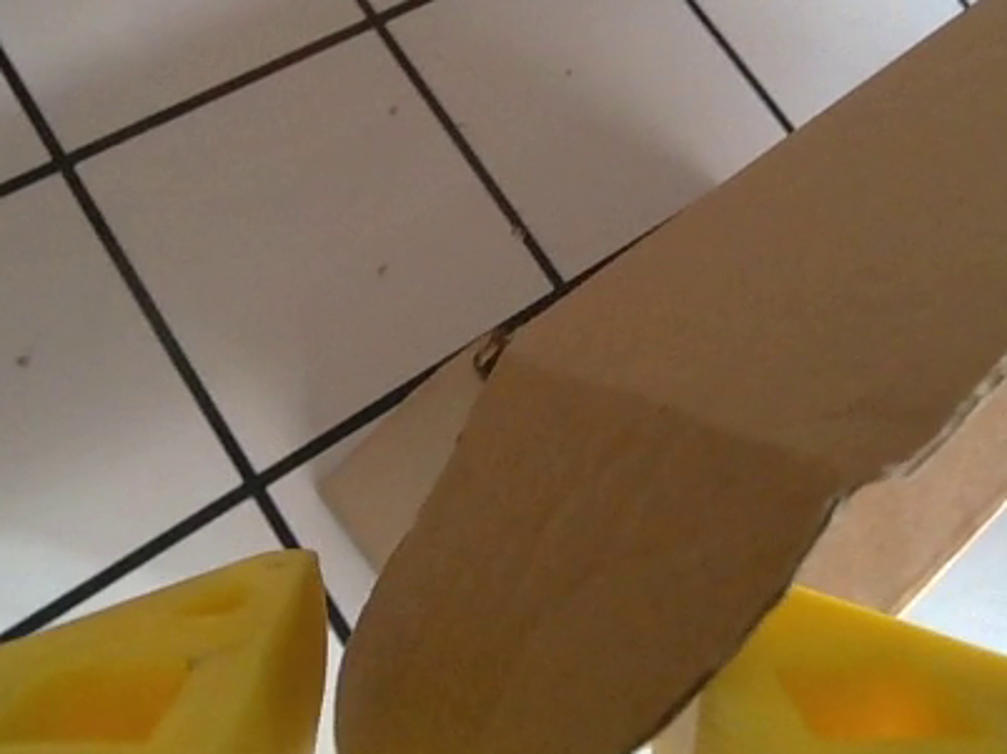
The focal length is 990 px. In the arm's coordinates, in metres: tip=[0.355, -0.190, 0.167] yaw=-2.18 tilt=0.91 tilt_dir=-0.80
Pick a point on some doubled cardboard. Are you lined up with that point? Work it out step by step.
Doubled cardboard: pixel (903, 304)
Where the gripper would land, going straight down: (481, 601)
Offset right in the picture ≈ 0.029 m
Offset up in the picture ≈ 0.021 m
Picture right, in the arm's axes = (cos(yaw), sin(yaw)) = (cos(-2.18), sin(-2.18)) = (-0.572, -0.820)
Picture up, in the arm's axes = (-sin(yaw), cos(yaw)) = (0.820, -0.572)
Move = offset right × picture right + offset up × picture up = 0.029 × (-0.572, -0.820) + 0.021 × (0.820, -0.572) = (0.001, -0.036) m
Goal = tip + move = (0.355, -0.190) + (0.001, -0.036) = (0.356, -0.226) m
Distance to move = √(0.001² + (-0.036)²) = 0.036 m
Lined up (within 0.02 m)? 0.036 ≥ 0.02, so no
